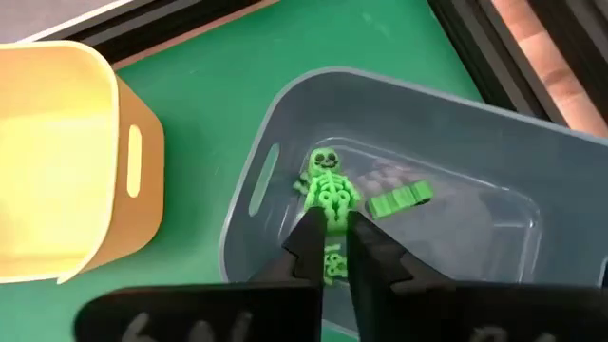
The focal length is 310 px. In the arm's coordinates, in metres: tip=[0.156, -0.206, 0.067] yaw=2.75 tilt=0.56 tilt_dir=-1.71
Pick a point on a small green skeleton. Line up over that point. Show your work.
Small green skeleton: pixel (330, 199)
Going straight down, the gripper lands at: (344, 225)
Offset right in the picture ≈ -0.003 m
Offset up in the picture ≈ 0.010 m
Picture right, in the arm's axes = (cos(yaw), sin(yaw)) = (cos(2.75), sin(2.75)) = (-0.924, 0.382)
Picture up, in the arm's axes = (-sin(yaw), cos(yaw)) = (-0.382, -0.924)
Move = offset right * picture right + offset up * picture up = -0.003 * (-0.924, 0.382) + 0.010 * (-0.382, -0.924) = (-0.001, -0.010) m
Goal = tip + move = (0.156, -0.206) + (-0.001, -0.010) = (0.155, -0.216) m
Distance to move = sqrt((-0.001)^2 + (-0.010)^2) = 0.010 m
Already lined up (within 0.02 m)? 0.010 < 0.02, so yes
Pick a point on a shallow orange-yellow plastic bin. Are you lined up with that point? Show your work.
Shallow orange-yellow plastic bin: pixel (83, 141)
Going straight down, the gripper lands at: (344, 225)
Offset right in the picture ≈ -0.161 m
Offset up in the picture ≈ 0.052 m
Picture right, in the arm's axes = (cos(yaw), sin(yaw)) = (cos(2.75), sin(2.75)) = (-0.924, 0.382)
Picture up, in the arm's axes = (-sin(yaw), cos(yaw)) = (-0.382, -0.924)
Move = offset right * picture right + offset up * picture up = -0.161 * (-0.924, 0.382) + 0.052 * (-0.382, -0.924) = (0.129, -0.110) m
Goal = tip + move = (0.156, -0.206) + (0.129, -0.110) = (0.285, -0.316) m
Distance to move = sqrt(0.129^2 + (-0.110)^2) = 0.170 m
Lined up (within 0.02 m)? 0.170 >= 0.02, so no
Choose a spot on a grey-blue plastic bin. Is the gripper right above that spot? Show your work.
Grey-blue plastic bin: pixel (509, 226)
Going straight down, the gripper lands at: (344, 225)
Offset right in the picture ≈ 0.093 m
Offset up in the picture ≈ 0.000 m
Picture right, in the arm's axes = (cos(yaw), sin(yaw)) = (cos(2.75), sin(2.75)) = (-0.924, 0.382)
Picture up, in the arm's axes = (-sin(yaw), cos(yaw)) = (-0.382, -0.924)
Move = offset right * picture right + offset up * picture up = 0.093 * (-0.924, 0.382) + 0.000 * (-0.382, -0.924) = (-0.086, 0.036) m
Goal = tip + move = (0.156, -0.206) + (-0.086, 0.036) = (0.070, -0.170) m
Distance to move = sqrt((-0.086)^2 + 0.036^2) = 0.093 m
Lined up (within 0.02 m)? 0.093 >= 0.02, so no
